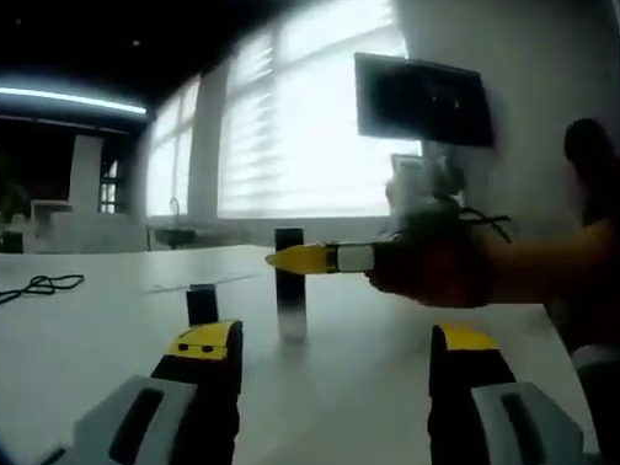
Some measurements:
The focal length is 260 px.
- does the camera sit more than 100 mm from the cap seen at column 202, row 303
(Y/N)
- Y
- Based on this photo, what's the distance between the cap seen at column 202, row 303 and the dark wall screen seen at column 422, row 99? A rough figure will do.
- 1073 mm
- camera to the point at column 262, row 346 distance pls
A rough figure will do.
- 268 mm
- What's the camera-distance offset of the point at column 245, row 212 beyond the dark wall screen seen at column 422, row 99? A rough figure will do.
- 1166 mm
- which is deeper the point at column 183, row 80 or the point at column 208, row 199
- the point at column 183, row 80
